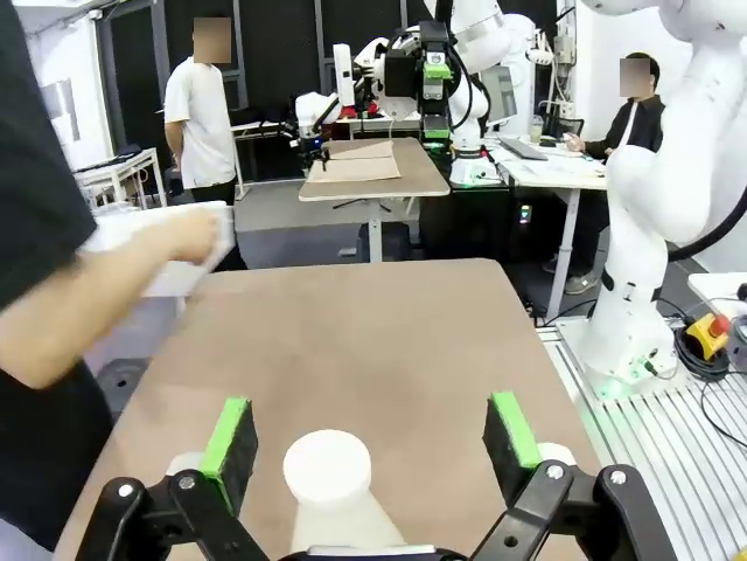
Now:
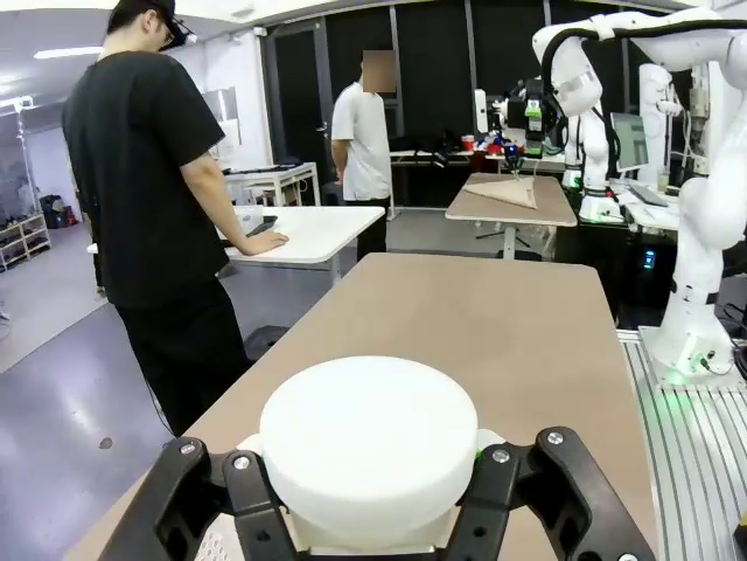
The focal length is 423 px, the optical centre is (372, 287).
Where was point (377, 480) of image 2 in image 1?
out of view
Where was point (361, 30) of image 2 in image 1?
[199, 0]
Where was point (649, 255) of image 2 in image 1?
[525, 209]
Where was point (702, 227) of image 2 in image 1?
[654, 214]
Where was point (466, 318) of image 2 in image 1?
[348, 374]
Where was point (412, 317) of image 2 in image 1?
[273, 383]
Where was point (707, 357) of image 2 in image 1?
[650, 357]
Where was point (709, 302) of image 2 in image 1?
[653, 299]
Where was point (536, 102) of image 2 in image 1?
[440, 55]
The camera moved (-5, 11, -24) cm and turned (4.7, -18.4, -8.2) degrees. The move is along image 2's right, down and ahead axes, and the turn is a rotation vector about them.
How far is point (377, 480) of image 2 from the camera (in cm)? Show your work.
In image 1: out of view, so can't triangulate
Depth by eye ≈ 7.9 cm
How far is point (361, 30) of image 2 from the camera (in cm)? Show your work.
In image 1: (199, 0)
Lens distortion: too large to triangulate
Depth by eye ≈ 434.8 cm
